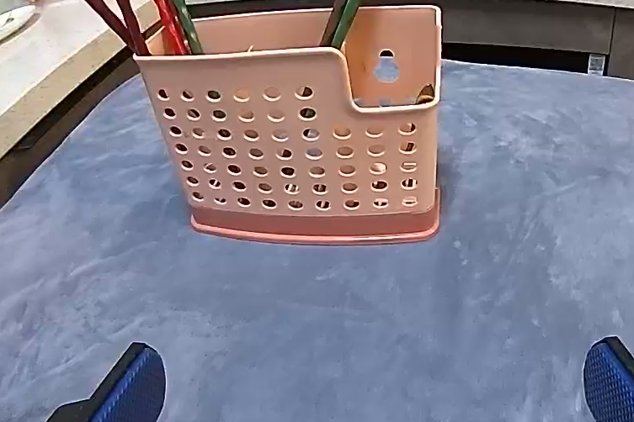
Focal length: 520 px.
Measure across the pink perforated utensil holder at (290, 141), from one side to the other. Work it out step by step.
Physical span ≈ 15.9 cm
Edge pixels: (287, 10), (294, 242)
Span in the image = √((294 − 287)² + (242 − 10)²) = 232 px
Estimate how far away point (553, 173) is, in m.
0.401
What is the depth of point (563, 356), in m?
0.278
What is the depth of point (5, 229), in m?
0.393
